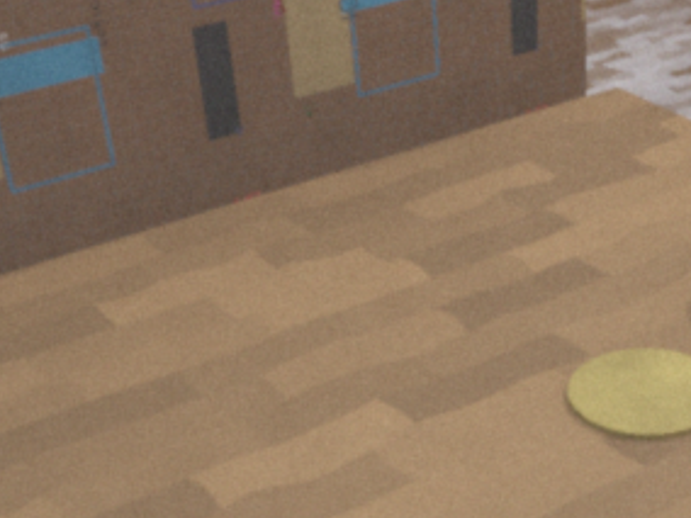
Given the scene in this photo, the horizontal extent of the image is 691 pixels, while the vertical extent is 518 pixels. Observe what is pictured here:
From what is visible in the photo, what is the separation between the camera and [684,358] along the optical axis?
0.837 m

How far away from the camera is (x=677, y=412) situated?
0.789 meters

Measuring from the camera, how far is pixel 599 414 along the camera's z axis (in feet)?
2.604

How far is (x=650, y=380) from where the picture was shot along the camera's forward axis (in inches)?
32.26

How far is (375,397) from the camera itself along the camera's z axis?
2.748ft
